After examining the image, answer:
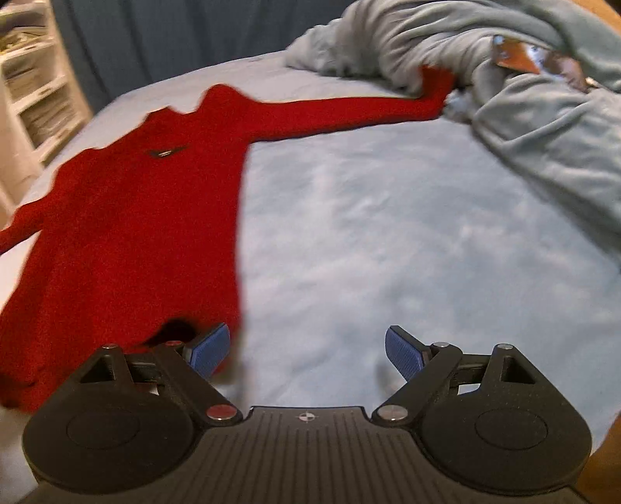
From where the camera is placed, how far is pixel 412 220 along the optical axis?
275mm

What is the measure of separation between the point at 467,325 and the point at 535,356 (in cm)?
6.8

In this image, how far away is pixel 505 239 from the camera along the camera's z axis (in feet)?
0.806

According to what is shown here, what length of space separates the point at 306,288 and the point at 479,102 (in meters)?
0.399

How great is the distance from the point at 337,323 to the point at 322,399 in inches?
2.32

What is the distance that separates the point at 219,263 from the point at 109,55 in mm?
1364

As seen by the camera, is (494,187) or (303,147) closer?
(494,187)

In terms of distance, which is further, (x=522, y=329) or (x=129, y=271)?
(x=129, y=271)

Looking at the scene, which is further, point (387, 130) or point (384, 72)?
point (384, 72)

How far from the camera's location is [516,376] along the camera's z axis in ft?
0.233

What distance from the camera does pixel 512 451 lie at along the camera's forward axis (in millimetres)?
36

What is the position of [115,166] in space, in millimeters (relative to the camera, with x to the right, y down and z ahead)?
(-318, -154, 377)

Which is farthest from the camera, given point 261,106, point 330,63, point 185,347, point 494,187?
point 330,63

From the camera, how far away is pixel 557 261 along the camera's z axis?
219mm

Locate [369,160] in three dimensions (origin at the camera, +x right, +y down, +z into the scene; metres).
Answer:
(0.078, -0.130, 0.356)

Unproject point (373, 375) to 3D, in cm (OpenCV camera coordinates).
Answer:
(4.4, 7.8, 18.1)

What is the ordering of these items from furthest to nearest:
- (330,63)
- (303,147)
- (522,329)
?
(330,63)
(303,147)
(522,329)

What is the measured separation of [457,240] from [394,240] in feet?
0.210

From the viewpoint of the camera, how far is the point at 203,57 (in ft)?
3.293

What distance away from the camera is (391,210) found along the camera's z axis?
28.9 centimetres

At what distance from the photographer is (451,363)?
0.079 metres

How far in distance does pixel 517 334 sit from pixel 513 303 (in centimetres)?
2.9

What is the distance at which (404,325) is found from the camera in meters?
0.204
